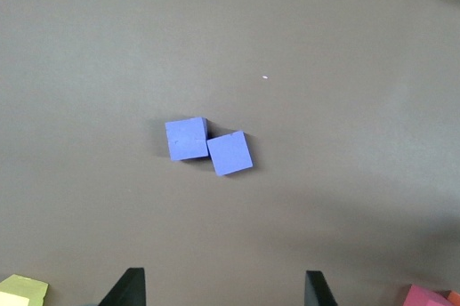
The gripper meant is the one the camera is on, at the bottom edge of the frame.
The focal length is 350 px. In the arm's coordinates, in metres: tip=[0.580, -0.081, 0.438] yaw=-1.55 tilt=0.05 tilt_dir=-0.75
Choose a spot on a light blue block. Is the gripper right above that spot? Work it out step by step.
Light blue block: pixel (187, 133)
Where the gripper would land: (232, 186)
Offset right in the image ≈ -0.069 m
Offset up in the image ≈ 0.089 m
Image right, in the arm's axes = (cos(yaw), sin(yaw)) = (cos(-1.55), sin(-1.55)) = (0.021, -1.000)
Image up, in the arm's axes = (-sin(yaw), cos(yaw)) = (1.000, 0.021)
Move = offset right * image right + offset up * image up = -0.069 * (0.021, -1.000) + 0.089 * (1.000, 0.021) = (0.088, 0.071) m
Target = tip + move = (0.580, -0.081) + (0.088, 0.071) = (0.668, -0.010) m
Length of the move = sqrt(0.088^2 + 0.071^2) = 0.113 m
Lined up (within 0.02 m)? 0.113 >= 0.02, so no
